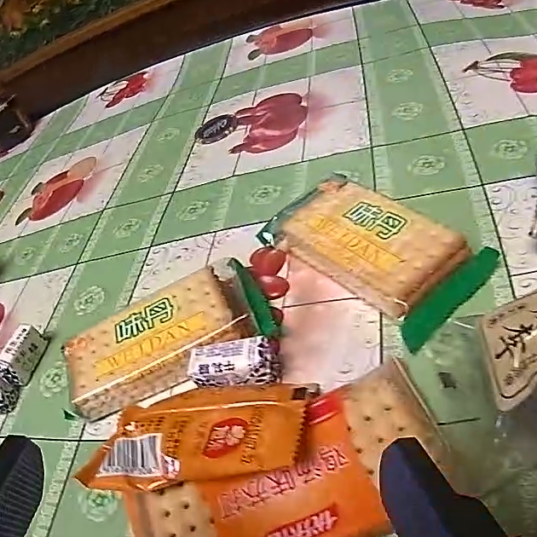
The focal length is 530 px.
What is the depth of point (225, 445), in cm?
17.0
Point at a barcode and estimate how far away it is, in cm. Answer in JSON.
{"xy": [130, 455], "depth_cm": 18.4}
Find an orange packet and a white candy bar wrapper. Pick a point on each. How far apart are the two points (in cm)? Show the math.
Orange packet: pixel (248, 429), depth ~ 17.3 cm
White candy bar wrapper: pixel (244, 360), depth ~ 21.0 cm
Offset in the image plane ~ 1.9 cm
Depth offset = 21.0 - 17.3 = 3.7 cm
Straight-line distance = sqrt(offset in the image plane**2 + depth offset**2) = sqrt(1.9**2 + 3.7**2) = 4.2 cm
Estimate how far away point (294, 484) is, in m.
0.165
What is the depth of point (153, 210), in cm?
36.3
